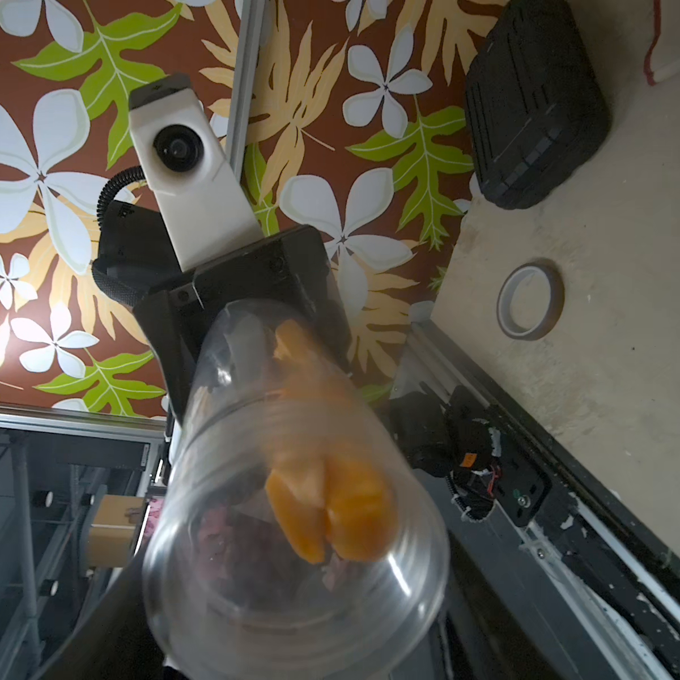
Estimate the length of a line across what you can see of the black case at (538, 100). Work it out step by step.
True size ≈ 16.9 cm
Edges: (466, 113), (599, 90)
Size in the image = √((599 - 466)² + (113 - 90)²) = 135 px
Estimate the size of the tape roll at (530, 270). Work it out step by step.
True size ≈ 9.3 cm
Edges: (530, 262), (530, 340)
Size in the image = 340 - 262 = 78 px
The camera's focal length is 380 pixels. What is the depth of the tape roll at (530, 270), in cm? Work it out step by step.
Distance from the camera = focal length · true size / size in the image = 380 · 9.3 / 78 = 45.3 cm
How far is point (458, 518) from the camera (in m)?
0.566
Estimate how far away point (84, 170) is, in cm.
60.1
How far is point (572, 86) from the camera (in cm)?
41.1
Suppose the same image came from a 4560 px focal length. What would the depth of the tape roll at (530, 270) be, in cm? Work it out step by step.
Distance from the camera = focal length · true size / size in the image = 4560 · 9.3 / 78 = 543.7 cm
